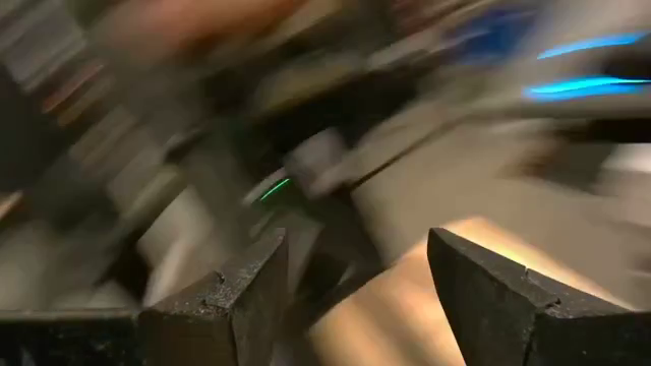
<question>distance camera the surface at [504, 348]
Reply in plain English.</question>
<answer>Close to 2.7 inches.</answer>
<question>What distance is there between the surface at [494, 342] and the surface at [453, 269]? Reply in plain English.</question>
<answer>Close to 0.8 inches.</answer>
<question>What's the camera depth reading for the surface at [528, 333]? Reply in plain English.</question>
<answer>About 2.4 inches.</answer>
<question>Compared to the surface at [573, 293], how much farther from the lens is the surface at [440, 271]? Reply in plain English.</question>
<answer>Around 1.2 inches, I think.</answer>
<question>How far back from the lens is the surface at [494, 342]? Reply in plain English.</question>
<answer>2.8 inches from the camera.</answer>
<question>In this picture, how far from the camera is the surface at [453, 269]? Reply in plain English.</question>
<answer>Estimated at 3.5 inches.</answer>
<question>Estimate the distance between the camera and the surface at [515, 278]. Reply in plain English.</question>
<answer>Estimated at 2.8 inches.</answer>
